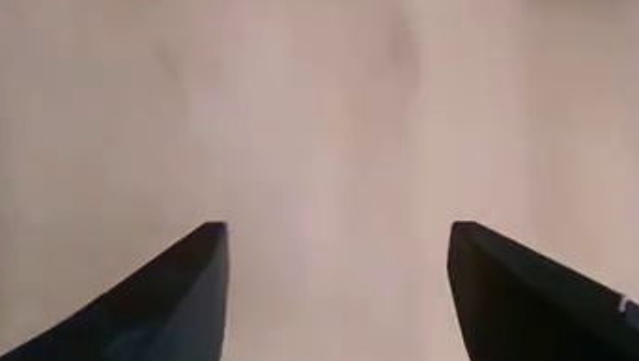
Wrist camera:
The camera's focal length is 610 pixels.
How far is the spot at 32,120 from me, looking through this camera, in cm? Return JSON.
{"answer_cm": 20}

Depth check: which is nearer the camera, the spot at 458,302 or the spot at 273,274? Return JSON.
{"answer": "spot at 458,302"}

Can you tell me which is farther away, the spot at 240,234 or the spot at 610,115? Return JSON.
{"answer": "spot at 610,115"}

